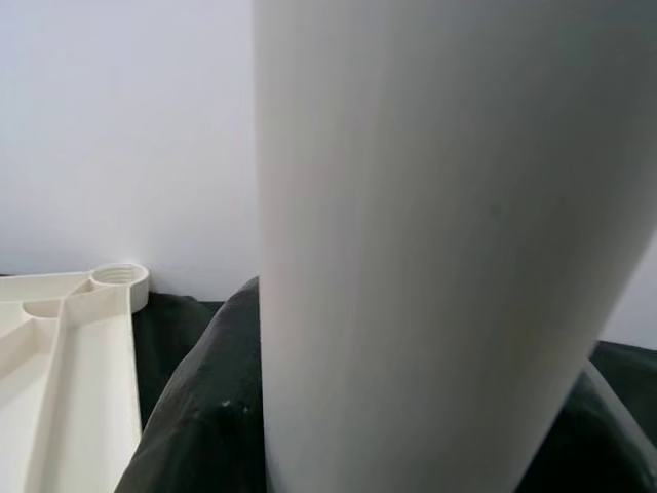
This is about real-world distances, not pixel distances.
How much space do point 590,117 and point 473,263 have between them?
19 mm

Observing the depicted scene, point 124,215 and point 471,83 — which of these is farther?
point 124,215

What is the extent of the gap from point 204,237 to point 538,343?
18.59 inches

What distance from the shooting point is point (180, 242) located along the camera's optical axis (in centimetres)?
49.1

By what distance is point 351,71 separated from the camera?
0.047 meters

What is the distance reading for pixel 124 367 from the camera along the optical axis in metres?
0.333

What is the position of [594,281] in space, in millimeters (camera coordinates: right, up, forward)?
(34, -5, 52)

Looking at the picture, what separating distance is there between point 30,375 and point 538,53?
0.395 metres

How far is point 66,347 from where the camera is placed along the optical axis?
13.70 inches

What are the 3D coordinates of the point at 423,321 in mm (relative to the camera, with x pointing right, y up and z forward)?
(12, -10, 51)

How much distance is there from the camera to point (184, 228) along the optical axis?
48.7cm

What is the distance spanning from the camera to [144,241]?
0.487m

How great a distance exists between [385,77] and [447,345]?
3.3cm

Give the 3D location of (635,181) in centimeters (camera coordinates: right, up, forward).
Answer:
(3.6, 0.7, 4.8)

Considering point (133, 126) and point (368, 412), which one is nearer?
point (368, 412)

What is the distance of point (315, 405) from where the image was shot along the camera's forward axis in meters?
0.059

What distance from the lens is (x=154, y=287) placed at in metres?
0.504

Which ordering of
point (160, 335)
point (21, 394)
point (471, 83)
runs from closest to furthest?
1. point (471, 83)
2. point (21, 394)
3. point (160, 335)

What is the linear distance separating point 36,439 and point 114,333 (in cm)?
12.5

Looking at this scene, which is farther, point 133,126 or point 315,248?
point 133,126

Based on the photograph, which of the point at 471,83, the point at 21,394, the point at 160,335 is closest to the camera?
the point at 471,83

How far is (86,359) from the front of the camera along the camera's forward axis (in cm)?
33.7

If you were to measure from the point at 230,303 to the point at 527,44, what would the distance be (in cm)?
6.1
